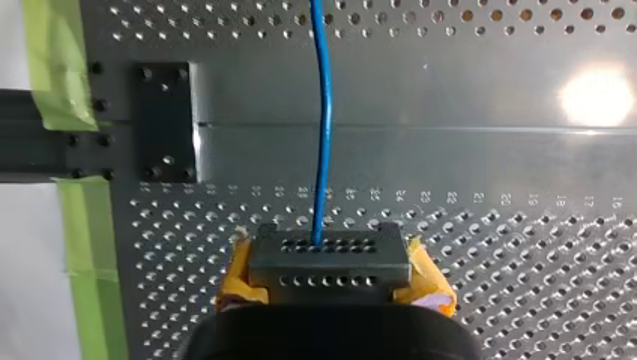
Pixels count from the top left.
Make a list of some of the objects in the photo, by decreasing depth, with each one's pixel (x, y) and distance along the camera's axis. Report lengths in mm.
- green tape: [86, 204]; 408 mm
- green tape: [56, 51]; 374 mm
- black metal bracket: [161, 92]; 368 mm

